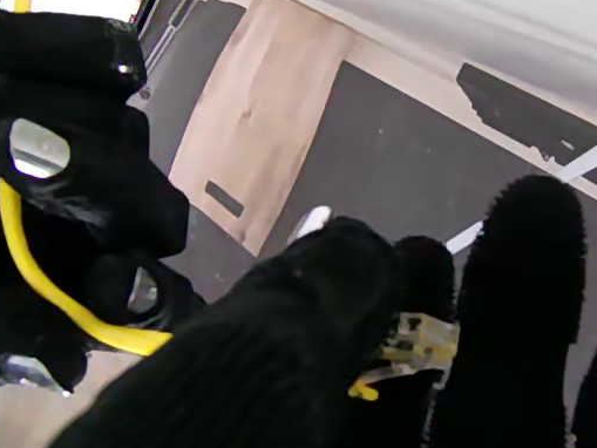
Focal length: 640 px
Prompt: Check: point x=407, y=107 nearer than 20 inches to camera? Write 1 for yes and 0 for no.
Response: 0

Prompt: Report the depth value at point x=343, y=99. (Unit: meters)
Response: 0.819

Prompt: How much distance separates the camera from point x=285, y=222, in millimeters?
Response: 857

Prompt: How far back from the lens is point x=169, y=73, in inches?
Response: 43.0

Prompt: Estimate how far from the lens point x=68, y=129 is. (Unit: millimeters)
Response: 169

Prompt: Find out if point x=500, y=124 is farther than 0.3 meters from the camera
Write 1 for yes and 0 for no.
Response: 1

